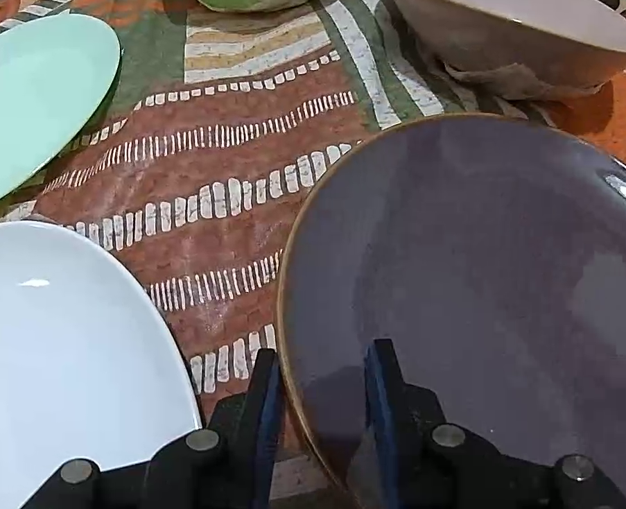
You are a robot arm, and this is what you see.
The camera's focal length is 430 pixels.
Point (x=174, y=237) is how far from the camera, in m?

0.170

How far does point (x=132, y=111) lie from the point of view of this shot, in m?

0.206

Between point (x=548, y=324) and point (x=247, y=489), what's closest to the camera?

point (x=247, y=489)

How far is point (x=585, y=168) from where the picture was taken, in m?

0.168

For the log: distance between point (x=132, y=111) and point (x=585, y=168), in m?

0.232

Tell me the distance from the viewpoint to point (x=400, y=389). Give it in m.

0.097

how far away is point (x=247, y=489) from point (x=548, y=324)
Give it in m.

0.127

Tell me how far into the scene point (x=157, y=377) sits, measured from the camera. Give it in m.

0.136

